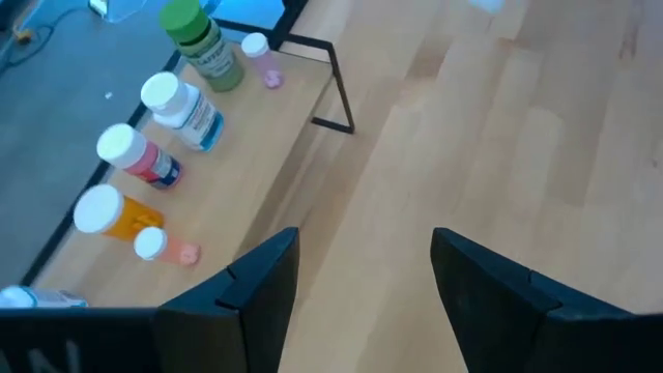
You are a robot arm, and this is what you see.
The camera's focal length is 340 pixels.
Looking at the pale orange bottle @ (157, 247), you'd find the gripper off to the right in this shot.
To avoid the translucent white bottle @ (182, 109), the gripper should sidestep right.
Vertical direction in the photo, the translucent white bottle @ (182, 109) to the pale orange bottle @ (157, 247): down.
Best lateral move for the gripper to clear the white cap @ (97, 210): right.
For the white cap @ (97, 210) versus the translucent white bottle @ (182, 109) in the camera frame, the vertical direction is down.
